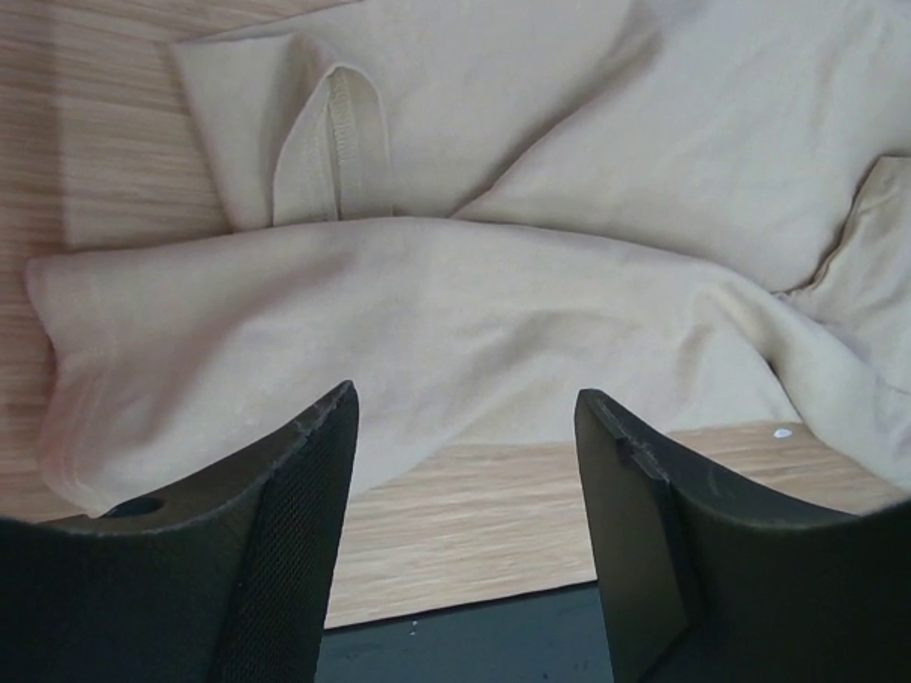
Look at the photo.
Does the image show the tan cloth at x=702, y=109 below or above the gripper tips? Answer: above
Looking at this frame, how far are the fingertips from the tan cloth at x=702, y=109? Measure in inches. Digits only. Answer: 9.3
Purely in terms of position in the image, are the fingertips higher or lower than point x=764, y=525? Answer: higher
